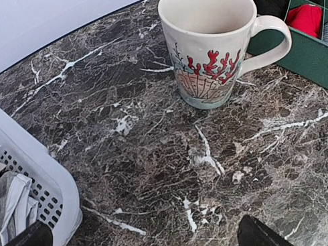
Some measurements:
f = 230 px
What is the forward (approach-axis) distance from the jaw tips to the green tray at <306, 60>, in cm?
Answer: about 19.6 cm
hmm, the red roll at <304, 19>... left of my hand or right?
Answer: right
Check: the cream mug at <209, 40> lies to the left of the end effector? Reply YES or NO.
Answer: NO
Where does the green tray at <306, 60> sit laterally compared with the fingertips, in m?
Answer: right: 0.222 m
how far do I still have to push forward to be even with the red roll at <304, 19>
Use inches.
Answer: about 8.9 in
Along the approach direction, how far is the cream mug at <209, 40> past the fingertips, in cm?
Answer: about 12.0 cm
